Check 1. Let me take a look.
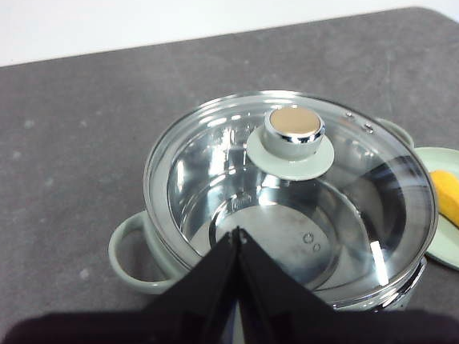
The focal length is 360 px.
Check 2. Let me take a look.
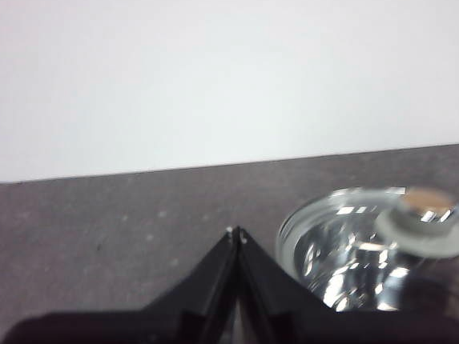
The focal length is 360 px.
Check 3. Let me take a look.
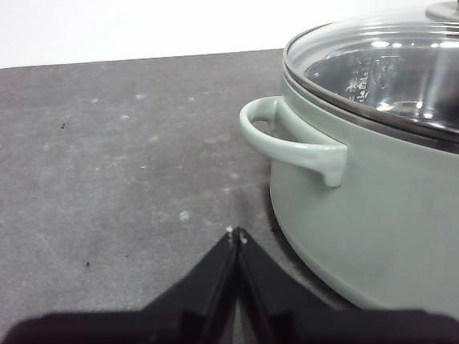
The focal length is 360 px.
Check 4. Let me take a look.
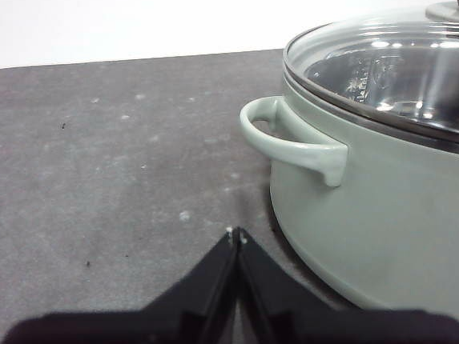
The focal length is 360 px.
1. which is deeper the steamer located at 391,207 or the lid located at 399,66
The lid.
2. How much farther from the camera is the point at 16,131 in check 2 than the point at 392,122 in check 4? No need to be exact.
578 millimeters.
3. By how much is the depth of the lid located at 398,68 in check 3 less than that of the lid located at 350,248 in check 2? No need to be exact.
90 millimeters.
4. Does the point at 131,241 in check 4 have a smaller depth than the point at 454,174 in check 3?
No.
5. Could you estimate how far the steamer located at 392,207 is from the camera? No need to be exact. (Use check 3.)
About 172 millimeters.
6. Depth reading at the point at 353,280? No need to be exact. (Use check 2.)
About 391 millimeters.
